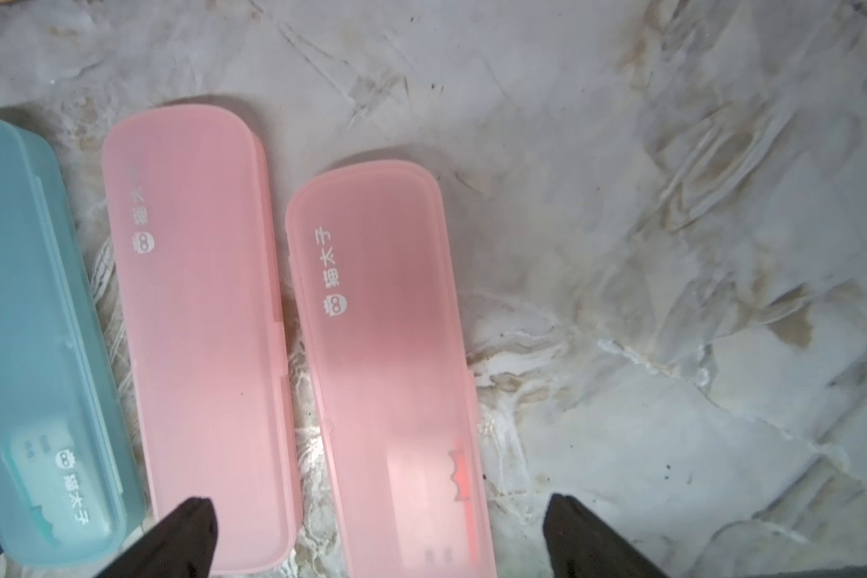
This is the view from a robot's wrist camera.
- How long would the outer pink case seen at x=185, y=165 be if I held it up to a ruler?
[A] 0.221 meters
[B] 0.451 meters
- [A] 0.221 meters
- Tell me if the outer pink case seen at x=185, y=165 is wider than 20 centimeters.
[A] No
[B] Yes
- [A] No
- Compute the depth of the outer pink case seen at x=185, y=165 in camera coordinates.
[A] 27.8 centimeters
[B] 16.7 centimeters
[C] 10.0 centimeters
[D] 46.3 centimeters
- [B] 16.7 centimeters
